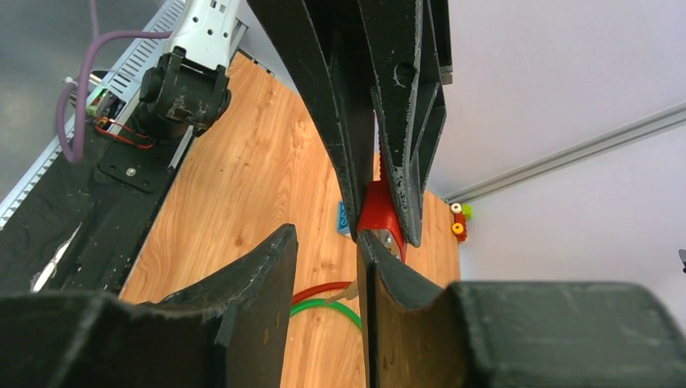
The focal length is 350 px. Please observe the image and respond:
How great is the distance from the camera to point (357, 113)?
0.161 metres

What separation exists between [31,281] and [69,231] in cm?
5.8

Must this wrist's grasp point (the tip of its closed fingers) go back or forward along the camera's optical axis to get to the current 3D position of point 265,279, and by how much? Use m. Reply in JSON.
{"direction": "back", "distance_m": 0.061}

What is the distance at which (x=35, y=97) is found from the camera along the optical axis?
39.6 cm

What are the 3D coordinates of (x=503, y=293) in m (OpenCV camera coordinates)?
(0.016, 0.010, 0.034)

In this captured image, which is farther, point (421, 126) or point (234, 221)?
point (234, 221)

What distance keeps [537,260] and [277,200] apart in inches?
23.82

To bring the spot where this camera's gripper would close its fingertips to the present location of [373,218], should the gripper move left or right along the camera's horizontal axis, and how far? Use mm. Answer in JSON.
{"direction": "right", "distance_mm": 21}

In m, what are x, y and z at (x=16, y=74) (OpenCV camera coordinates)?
(-0.367, -0.133, 0.392)

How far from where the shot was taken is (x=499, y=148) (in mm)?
844

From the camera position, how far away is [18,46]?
40.2 cm

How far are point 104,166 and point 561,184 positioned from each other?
0.908m

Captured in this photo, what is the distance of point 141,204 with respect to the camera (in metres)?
0.432

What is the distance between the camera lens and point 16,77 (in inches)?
15.39

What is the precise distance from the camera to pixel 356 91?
6.30 inches

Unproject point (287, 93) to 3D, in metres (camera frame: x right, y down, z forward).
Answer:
(-0.103, -0.197, 0.692)

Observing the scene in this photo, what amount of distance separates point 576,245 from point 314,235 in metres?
0.566

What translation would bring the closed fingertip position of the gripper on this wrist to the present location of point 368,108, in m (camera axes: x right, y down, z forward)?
(0.021, -0.060, 0.027)

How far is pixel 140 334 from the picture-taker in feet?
0.129

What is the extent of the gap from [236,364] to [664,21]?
81.3 cm

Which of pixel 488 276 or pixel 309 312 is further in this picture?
pixel 488 276

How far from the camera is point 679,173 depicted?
66.1 cm

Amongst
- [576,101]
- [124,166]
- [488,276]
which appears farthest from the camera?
[488,276]

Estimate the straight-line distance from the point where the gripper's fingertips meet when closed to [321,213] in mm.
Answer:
488

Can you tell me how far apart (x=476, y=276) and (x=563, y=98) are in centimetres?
45.4

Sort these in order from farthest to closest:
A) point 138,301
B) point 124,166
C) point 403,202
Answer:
point 124,166 > point 138,301 > point 403,202

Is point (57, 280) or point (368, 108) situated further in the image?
point (57, 280)
